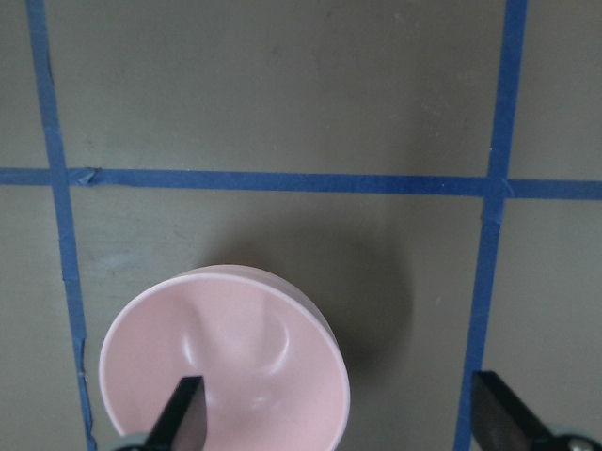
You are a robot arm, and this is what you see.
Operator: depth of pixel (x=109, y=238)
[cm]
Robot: 24.5
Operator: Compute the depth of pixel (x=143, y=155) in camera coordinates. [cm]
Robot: 23.0
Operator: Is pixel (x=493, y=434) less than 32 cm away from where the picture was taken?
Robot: Yes
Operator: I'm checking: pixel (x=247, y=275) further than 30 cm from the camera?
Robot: No
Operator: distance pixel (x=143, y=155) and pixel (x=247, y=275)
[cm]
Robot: 9.2
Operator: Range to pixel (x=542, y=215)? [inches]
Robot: 8.6
